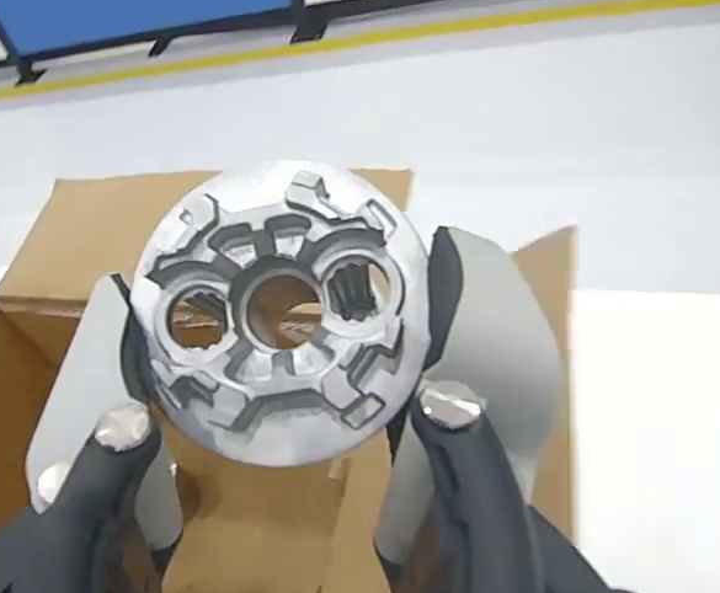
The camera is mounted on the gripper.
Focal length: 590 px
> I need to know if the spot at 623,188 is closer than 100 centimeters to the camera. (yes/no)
no
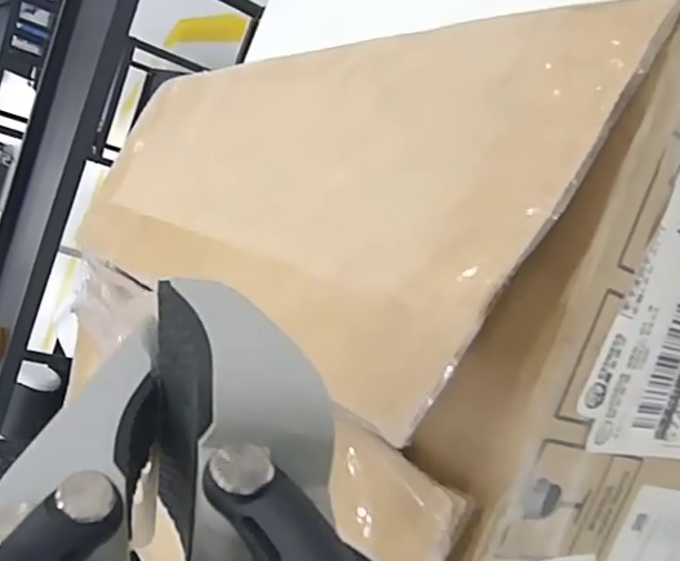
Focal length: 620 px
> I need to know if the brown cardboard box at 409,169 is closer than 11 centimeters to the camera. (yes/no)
no
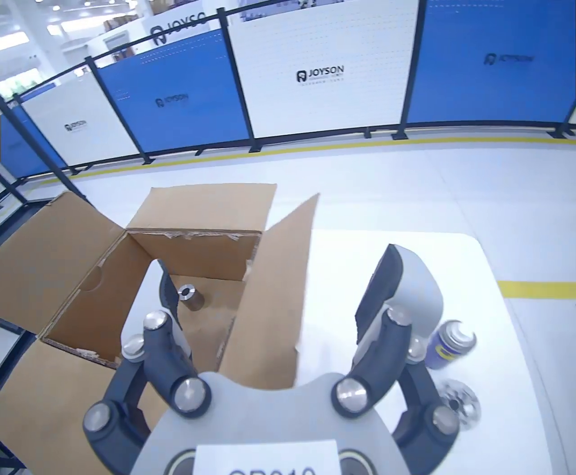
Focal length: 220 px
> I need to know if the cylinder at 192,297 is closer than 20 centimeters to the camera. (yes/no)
no
